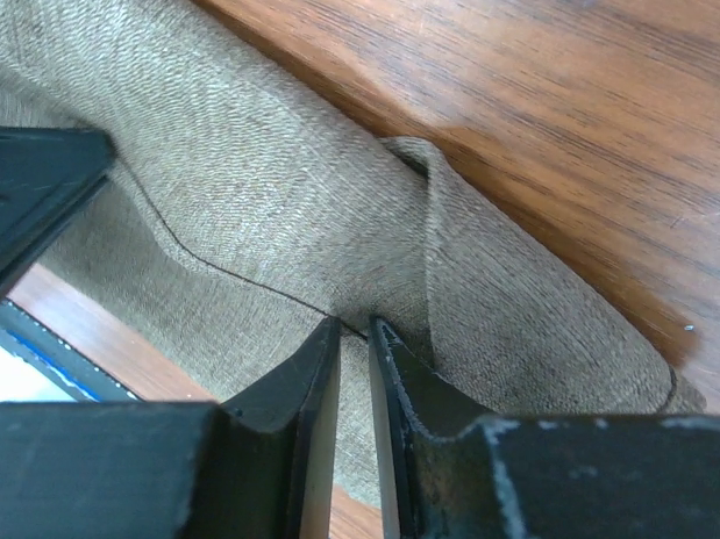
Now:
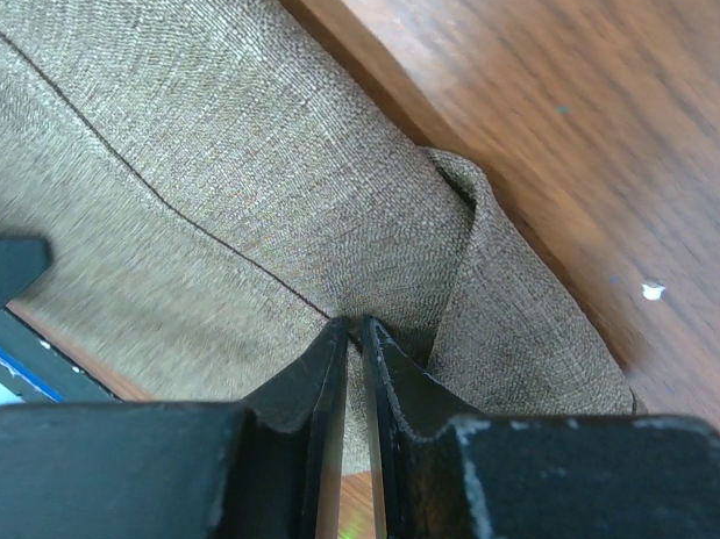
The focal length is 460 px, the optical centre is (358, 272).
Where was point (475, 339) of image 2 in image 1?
moved
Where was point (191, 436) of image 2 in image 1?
on the gripper
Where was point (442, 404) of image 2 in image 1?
on the gripper
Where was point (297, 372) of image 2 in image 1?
on the gripper
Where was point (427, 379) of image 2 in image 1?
on the gripper
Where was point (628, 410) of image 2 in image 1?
on the gripper
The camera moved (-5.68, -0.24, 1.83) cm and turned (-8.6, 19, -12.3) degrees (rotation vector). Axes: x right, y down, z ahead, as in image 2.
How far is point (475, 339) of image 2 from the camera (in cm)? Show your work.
In image 1: it moved, so can't triangulate
Depth ≈ 11.8 cm
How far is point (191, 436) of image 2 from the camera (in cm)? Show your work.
In image 1: it moves with the camera, so can't triangulate
Depth ≈ 3.7 cm
